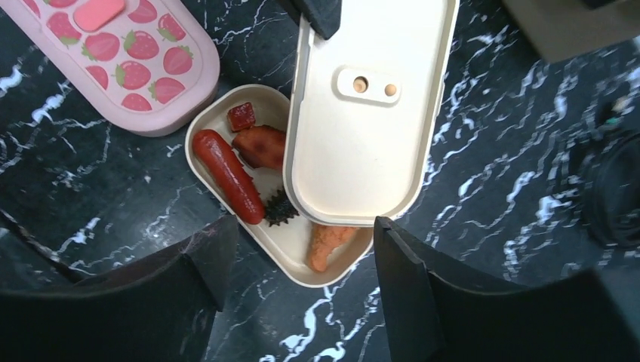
Q1. If the red sausage slid straight away from the gripper, which way would it move across this image, left or right?
[A] right
[B] left
A1. [B]

Q2. In the camera view, is neither 'the gripper is right of the red sausage' nor 'the red sausage is left of the gripper' false?
[A] yes
[B] no
A2. [A]

